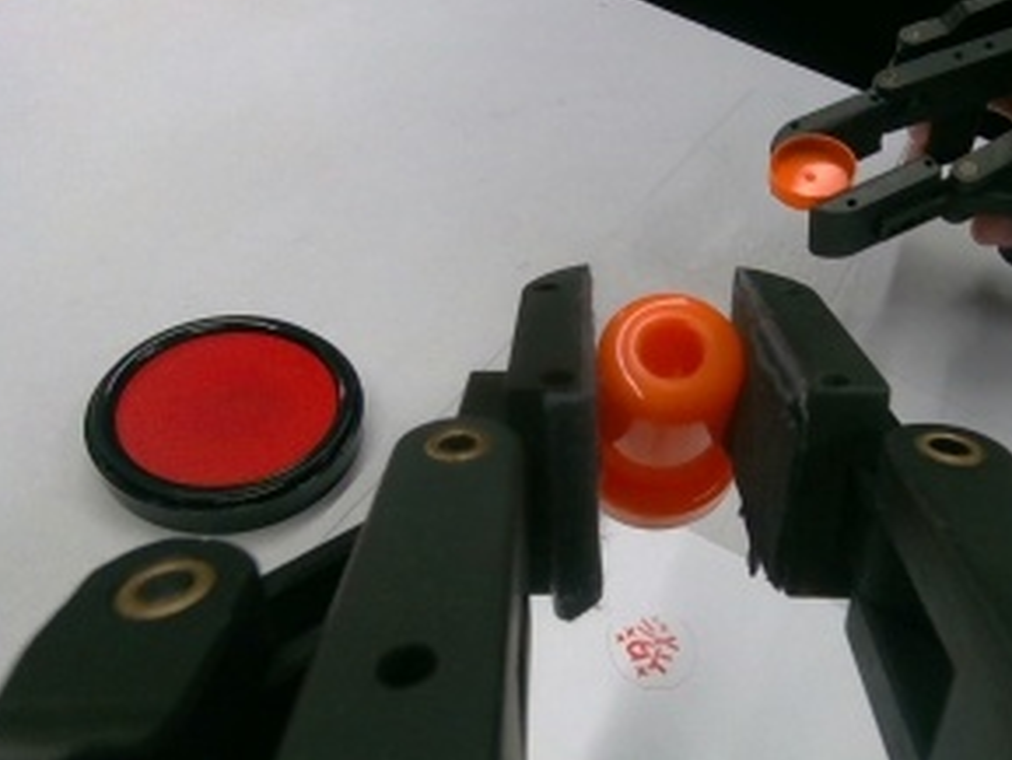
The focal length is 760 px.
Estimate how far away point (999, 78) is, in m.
0.247
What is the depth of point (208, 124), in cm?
30.5
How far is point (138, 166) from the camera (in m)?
0.278
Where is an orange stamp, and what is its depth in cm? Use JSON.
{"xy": [667, 408], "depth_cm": 9.9}
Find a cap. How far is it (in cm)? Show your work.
Location: (814, 169)
Endpoints: (771, 188), (849, 149)
Size in pixels = √((849 − 771)² + (188 − 149)²) = 87 px
Physical size ≈ 2.8 cm
Depth = focal length × physical size / size in pixels = 760 × 2.8 / 87 = 24.5 cm
